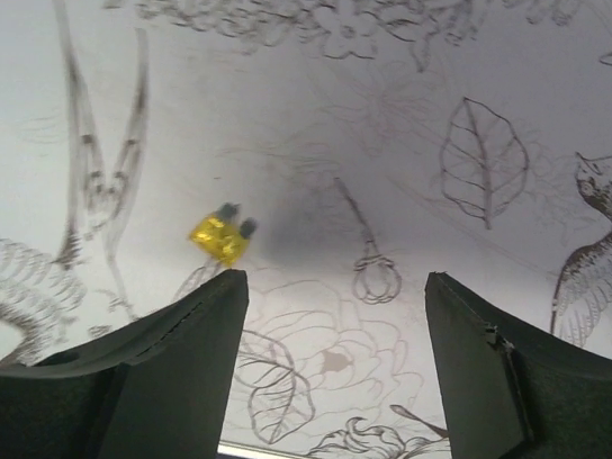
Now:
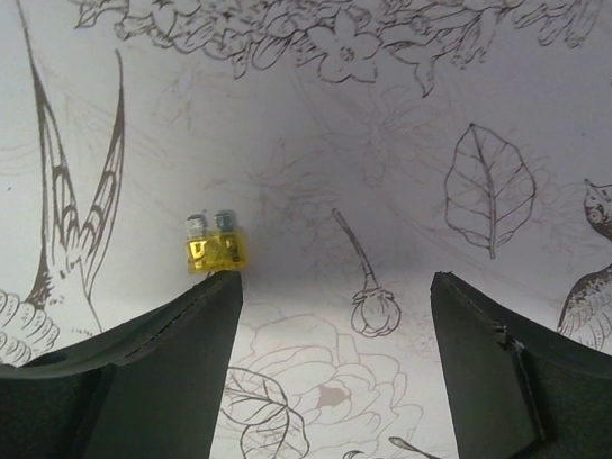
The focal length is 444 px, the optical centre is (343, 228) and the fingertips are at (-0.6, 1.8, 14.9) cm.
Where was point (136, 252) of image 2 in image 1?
[155, 216]
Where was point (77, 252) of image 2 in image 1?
[101, 216]
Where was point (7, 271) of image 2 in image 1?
[38, 233]
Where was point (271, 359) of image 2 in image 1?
[278, 323]
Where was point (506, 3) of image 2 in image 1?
out of view
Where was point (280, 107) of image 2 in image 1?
[286, 81]
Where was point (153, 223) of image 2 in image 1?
[170, 189]
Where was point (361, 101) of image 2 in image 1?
[361, 76]
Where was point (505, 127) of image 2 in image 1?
[497, 102]
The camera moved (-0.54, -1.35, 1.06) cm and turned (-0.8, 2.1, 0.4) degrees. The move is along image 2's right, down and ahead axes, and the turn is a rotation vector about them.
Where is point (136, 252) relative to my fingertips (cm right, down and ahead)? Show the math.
Same point in image 1: (155, 216)
Lens distortion: small
Without the rotation = (155, 216) rotated by (0.8, -2.1, -0.4) degrees = (135, 211)
Disparity in y = 211 - 252 = -41 px
Pixels from centre = 211 - 228 = -17 px
Depth = (focal length × move down - pixels from centre × move ahead) / disparity = (444 × (-1.35) - (-17) × 1.06) / (-41) = (-599.4 - (-18.02)) / (-41) = -581.38 / (-41) = 14.2 cm
Right of the camera = (x - centre x) × depth / focal length = (136 - 343) × 14.2 / 444 = -6.6 cm
Down from the camera = (y - centre y) × depth / focal length = (252 - 228) × 14.2 / 444 = 0.8 cm
From the fingertips = (right, down, depth) - fingertips = (-6.6, 0.8, 14.2) - (-0.6, 1.8, 14.9) = (-6.0, -1.0, -0.7) cm
Between the fingers? no
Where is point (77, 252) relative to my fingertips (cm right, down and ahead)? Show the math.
Same point in image 1: (101, 216)
Lens distortion: small
Without the rotation = (101, 216) rotated by (0.8, -2.1, -0.4) degrees = (79, 211)
Disparity in y = 211 - 252 = -41 px
Pixels from centre = 211 - 228 = -17 px
Depth = (focal length × move down - pixels from centre × move ahead) / disparity = (444 × (-1.35) - (-17) × 1.06) / (-41) = (-599.4 - (-18.02)) / (-41) = -581.38 / (-41) = 14.2 cm
Right of the camera = (x - centre x) × depth / focal length = (77 - 343) × 14.2 / 444 = -8.5 cm
Down from the camera = (y - centre y) × depth / focal length = (252 - 228) × 14.2 / 444 = 0.8 cm
From the fingertips = (right, down, depth) - fingertips = (-8.5, 0.8, 14.2) - (-0.6, 1.8, 14.9) = (-7.9, -1.0, -0.7) cm
Between the fingers? no
